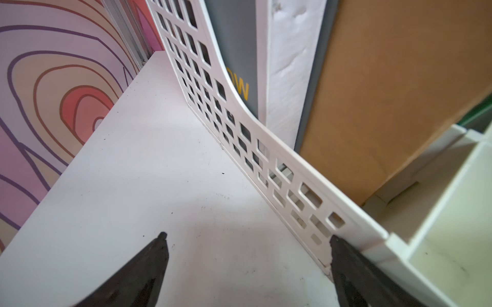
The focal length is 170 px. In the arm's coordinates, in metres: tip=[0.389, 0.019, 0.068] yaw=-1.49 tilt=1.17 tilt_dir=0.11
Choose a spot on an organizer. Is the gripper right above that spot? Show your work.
Organizer: at (266, 159)
Spot straight below the gripper: (251, 266)
Offset right in the picture: about 0.015 m
Offset up in the picture: about 0.050 m
Picture right, in the arm's axes = (cos(yaw), sin(yaw)) = (cos(-1.49), sin(-1.49)) = (0.081, -0.997)
Picture up, in the arm's axes = (-sin(yaw), cos(yaw)) = (0.997, 0.081)
Move = offset right * picture right + offset up * picture up = 0.015 * (0.081, -0.997) + 0.050 * (0.997, 0.081) = (0.051, -0.011) m
Target = tip + move = (0.389, 0.019) + (0.051, -0.011) = (0.440, 0.008) m
Length of the move = sqrt(0.051^2 + (-0.011)^2) = 0.052 m
Lined up (within 0.02 m)? 0.052 >= 0.02, so no
